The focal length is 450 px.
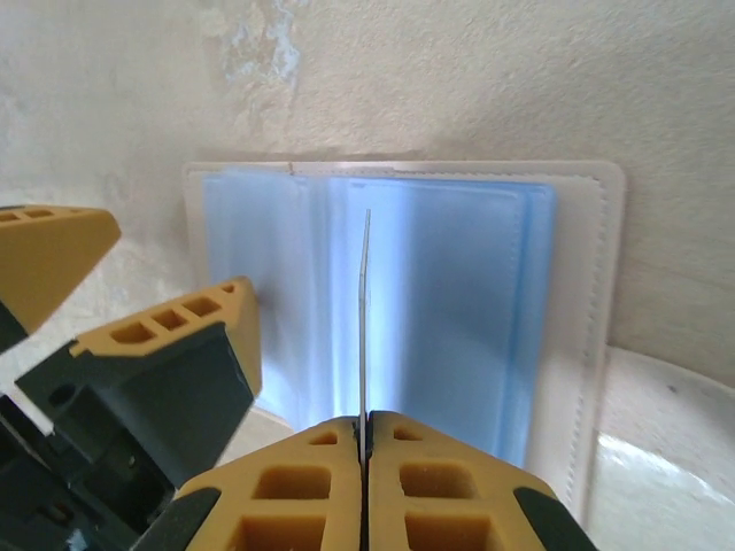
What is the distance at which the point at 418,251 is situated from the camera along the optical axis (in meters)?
0.132

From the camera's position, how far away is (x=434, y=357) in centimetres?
13.6

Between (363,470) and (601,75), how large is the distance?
9.3cm

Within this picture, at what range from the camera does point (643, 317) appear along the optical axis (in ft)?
0.330

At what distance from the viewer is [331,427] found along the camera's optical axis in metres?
0.083

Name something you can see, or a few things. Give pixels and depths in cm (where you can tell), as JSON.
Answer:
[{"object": "thin credit card", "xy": [363, 344]}, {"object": "card holder", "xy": [604, 287], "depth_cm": 10.2}]

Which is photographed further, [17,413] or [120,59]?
[120,59]

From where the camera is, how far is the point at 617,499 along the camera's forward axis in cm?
11.1

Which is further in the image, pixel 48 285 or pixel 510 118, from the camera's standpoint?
pixel 48 285

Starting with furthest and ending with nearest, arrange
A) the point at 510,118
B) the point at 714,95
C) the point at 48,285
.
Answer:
the point at 48,285 > the point at 510,118 > the point at 714,95

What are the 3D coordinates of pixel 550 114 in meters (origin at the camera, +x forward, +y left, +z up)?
(0.104, -0.043, 0.037)

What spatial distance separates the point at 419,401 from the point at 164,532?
0.098 metres

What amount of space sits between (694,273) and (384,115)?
87mm

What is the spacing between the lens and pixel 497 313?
12.1 cm

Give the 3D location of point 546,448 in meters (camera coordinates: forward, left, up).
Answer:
(0.119, -0.048, -0.047)

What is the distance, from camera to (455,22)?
11.3cm

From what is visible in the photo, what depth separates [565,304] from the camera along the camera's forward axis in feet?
0.354

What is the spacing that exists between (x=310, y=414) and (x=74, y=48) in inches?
9.21
